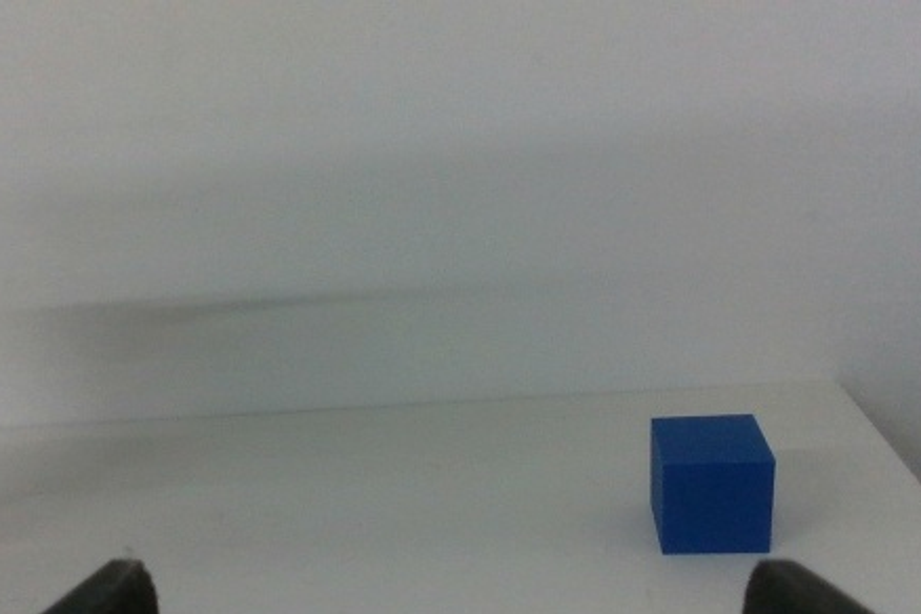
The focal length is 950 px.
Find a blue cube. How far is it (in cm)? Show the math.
Pixel: (713, 463)
Edge pixels: (713, 417), (713, 551)
Span in the image = 551 - 417 = 134 px
Actual span ≈ 6.5 cm
Depth = focal length · actual span / span in the image = 950 · 6.5 / 134 = 46.1 cm
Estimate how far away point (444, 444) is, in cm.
59.7
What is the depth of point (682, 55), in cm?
56.4
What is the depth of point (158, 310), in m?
0.66
